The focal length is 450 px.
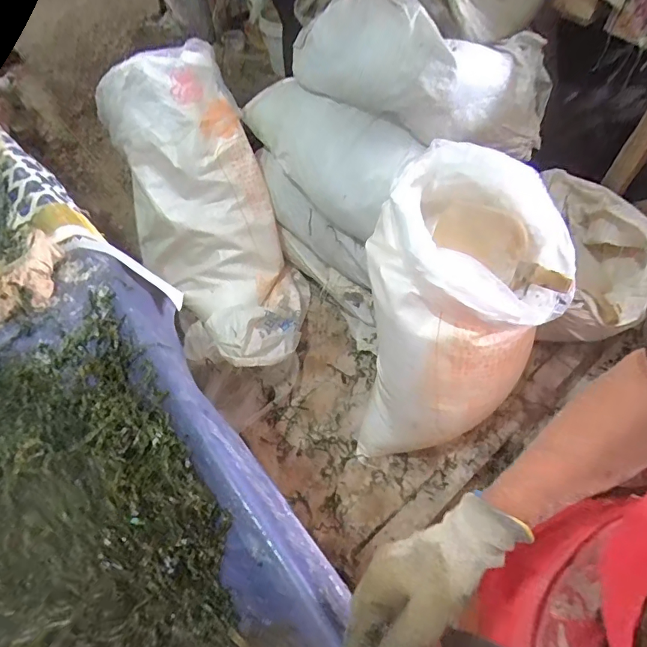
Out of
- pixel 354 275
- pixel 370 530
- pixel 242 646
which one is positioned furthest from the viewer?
pixel 354 275

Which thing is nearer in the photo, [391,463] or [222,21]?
[391,463]

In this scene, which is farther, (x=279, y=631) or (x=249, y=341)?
(x=249, y=341)

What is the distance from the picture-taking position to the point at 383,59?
88.4cm

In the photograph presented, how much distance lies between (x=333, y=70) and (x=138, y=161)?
0.526m

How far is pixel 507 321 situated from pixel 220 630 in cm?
60.7

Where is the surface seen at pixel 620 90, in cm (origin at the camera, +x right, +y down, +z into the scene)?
(116.4, -91.4, 174.5)

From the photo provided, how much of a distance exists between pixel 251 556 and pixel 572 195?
4.156ft

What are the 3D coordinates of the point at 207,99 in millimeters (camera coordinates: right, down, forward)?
(-280, -541, 1075)

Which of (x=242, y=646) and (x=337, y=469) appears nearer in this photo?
(x=242, y=646)

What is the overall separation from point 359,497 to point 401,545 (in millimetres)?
808

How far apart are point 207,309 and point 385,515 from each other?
2.338 ft

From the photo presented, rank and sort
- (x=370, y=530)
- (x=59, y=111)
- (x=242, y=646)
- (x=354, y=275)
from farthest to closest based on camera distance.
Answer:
(x=59, y=111) → (x=354, y=275) → (x=370, y=530) → (x=242, y=646)

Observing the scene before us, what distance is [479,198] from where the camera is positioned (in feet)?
3.089

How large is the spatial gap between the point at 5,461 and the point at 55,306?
8.04 inches

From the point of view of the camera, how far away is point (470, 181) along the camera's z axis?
35.58 inches

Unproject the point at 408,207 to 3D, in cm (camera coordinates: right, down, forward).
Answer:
(16.2, -22.2, 85.0)

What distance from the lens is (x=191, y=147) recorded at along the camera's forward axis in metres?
1.099

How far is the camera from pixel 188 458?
1.516ft

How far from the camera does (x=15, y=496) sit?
1.347ft

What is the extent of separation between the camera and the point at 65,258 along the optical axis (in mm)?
626

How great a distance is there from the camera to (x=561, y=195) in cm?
124.8

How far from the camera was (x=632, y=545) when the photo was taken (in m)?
0.236
